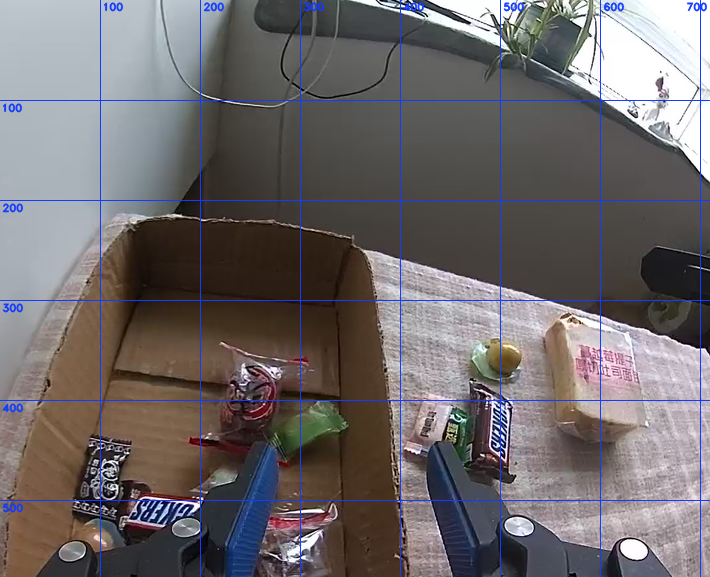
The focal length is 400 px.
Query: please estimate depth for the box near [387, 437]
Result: roughly 17.9cm
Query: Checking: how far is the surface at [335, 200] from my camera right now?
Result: roughly 74.8cm
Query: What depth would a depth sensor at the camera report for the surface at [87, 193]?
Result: roughly 29.6cm
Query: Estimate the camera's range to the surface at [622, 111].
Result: roughly 59.1cm
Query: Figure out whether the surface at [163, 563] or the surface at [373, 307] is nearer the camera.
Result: the surface at [163, 563]
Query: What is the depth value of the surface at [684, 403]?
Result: roughly 35.3cm
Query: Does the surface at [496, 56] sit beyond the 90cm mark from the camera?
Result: no
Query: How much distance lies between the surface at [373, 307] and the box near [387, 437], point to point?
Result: roughly 8.2cm
